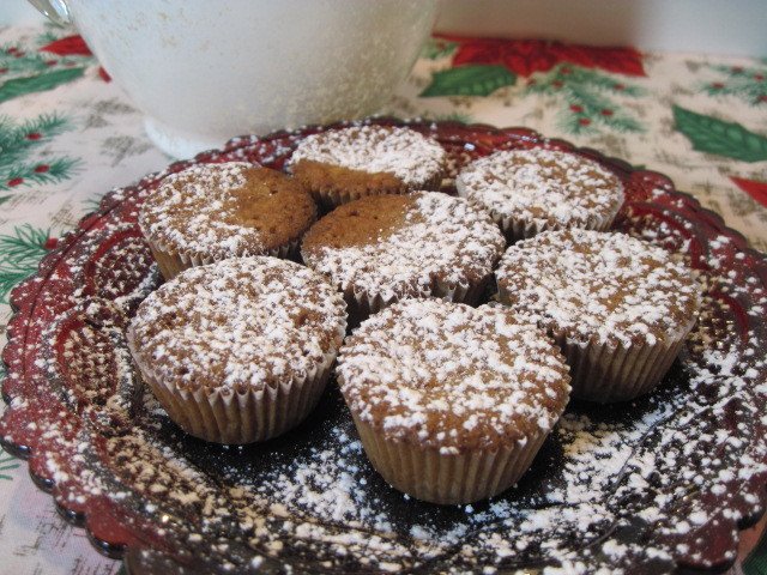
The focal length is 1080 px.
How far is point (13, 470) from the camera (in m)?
0.239
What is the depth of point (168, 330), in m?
0.241
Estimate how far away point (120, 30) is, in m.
0.285
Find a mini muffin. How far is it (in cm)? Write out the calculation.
Pixel: (452, 395)
Edges: (337, 374), (560, 415)
Size in the image = sqrt((560 - 337)**2 + (415 - 374)**2) = 227 px
True size ~ 4.8 cm
Depth = focal length * true size / size in the image = 1080 * 4.8 / 227 = 22.8 cm
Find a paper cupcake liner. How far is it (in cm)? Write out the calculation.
Pixel: (239, 407)
Edges: (164, 407), (318, 400)
Size in the image = sqrt((318 - 164)**2 + (407 - 400)**2) = 154 px
True size ~ 3.4 cm
Depth = focal length * true size / size in the image = 1080 * 3.4 / 154 = 23.8 cm
